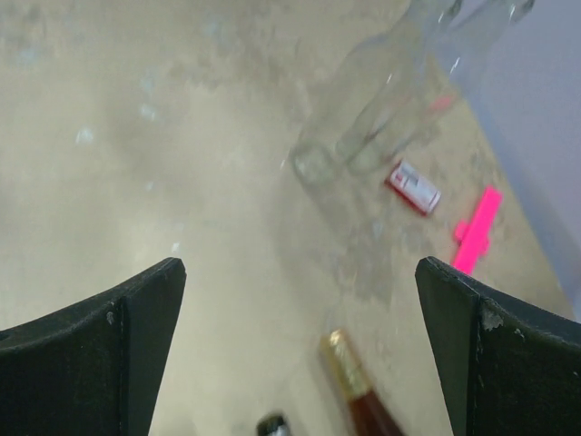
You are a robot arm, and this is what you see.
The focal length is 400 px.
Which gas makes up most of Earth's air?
Nitrogen
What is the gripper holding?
The gripper isn't holding anything.
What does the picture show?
A blurry view past two dark gripper fingers shows clear glass bottles, a gold-topped bottle, a dark-topped item, a small red and white item and a bright pink object on a pale, shiny surface.
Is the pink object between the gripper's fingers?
No, it's off to the right, beyond the right finger.
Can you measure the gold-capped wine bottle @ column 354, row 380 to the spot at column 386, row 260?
I get 15.4 centimeters.
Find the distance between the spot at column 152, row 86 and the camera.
Somewhere near 45.6 centimeters.
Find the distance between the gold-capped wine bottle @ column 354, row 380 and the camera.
Looks like 36.6 centimeters.
